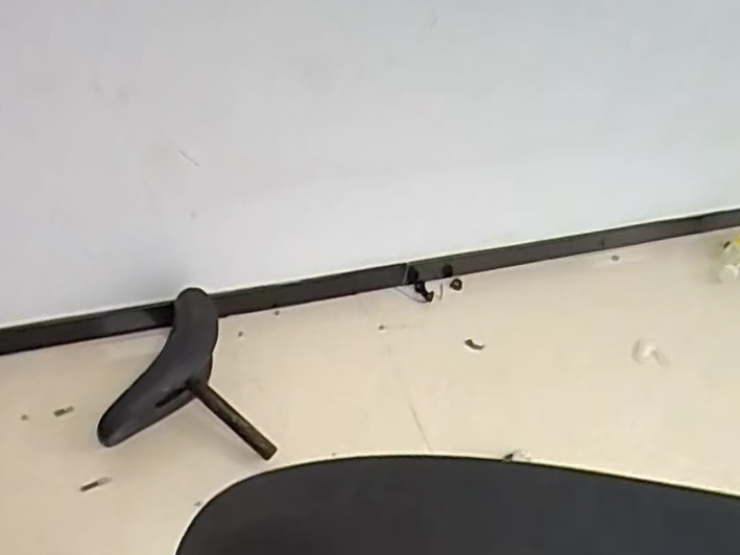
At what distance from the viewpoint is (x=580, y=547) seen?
16.9 cm

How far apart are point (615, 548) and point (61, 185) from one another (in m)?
0.798

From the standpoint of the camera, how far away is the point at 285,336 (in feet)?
3.561

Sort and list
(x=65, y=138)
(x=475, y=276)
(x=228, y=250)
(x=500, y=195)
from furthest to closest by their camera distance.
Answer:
(x=475, y=276), (x=500, y=195), (x=228, y=250), (x=65, y=138)

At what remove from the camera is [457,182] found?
101.5 centimetres

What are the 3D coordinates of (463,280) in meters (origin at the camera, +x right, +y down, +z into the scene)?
(0.155, 0.004, 1.176)

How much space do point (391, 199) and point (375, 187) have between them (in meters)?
0.041

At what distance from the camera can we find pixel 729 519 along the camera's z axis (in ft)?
0.594

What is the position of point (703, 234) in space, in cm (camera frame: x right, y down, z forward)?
(61.1, -7.9, 131.2)

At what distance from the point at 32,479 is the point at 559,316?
2.678 ft

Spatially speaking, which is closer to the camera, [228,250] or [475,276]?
[228,250]

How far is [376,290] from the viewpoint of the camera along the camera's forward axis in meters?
1.121

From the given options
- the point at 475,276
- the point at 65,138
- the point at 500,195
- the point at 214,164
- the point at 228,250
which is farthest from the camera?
the point at 475,276

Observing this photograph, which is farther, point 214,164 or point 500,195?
point 500,195

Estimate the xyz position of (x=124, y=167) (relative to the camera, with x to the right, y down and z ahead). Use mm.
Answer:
(-281, -126, 804)

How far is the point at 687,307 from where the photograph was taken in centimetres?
123.0

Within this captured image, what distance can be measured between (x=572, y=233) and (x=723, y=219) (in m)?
0.324

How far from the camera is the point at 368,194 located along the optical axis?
0.980 m

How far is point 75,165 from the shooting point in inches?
31.66

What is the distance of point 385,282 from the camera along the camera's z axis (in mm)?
1122

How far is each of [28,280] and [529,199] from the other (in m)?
0.729

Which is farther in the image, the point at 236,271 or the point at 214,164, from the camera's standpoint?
the point at 236,271

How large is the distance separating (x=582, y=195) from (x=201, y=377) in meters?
0.673
